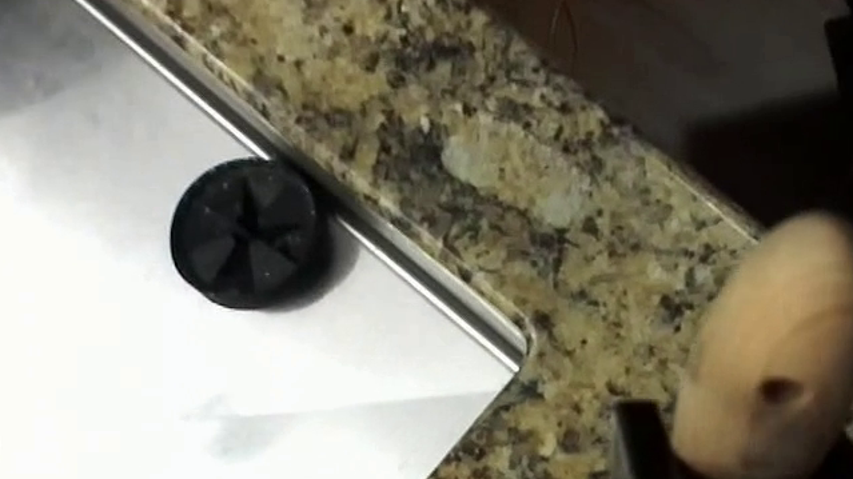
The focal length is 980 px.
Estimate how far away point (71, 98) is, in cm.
56.5
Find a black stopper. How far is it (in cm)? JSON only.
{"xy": [247, 235], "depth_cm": 52.8}
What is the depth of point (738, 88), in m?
1.254
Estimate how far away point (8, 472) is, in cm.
55.1
